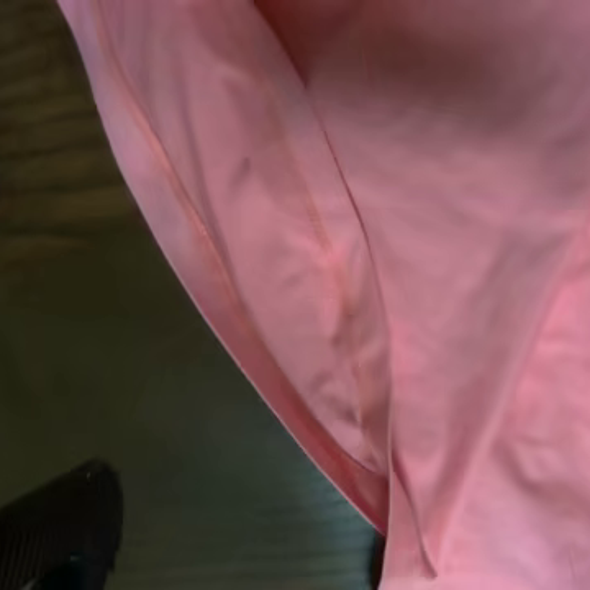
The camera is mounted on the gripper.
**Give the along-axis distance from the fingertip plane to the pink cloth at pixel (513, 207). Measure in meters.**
Approx. 0.134 m.

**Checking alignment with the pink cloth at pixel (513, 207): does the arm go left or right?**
I'm going with right.

